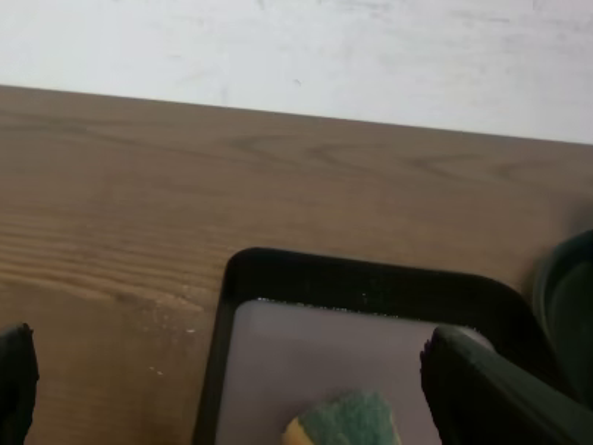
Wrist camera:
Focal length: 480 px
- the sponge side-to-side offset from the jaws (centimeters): right: 6.1
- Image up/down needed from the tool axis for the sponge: down
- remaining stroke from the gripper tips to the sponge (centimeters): 9.1
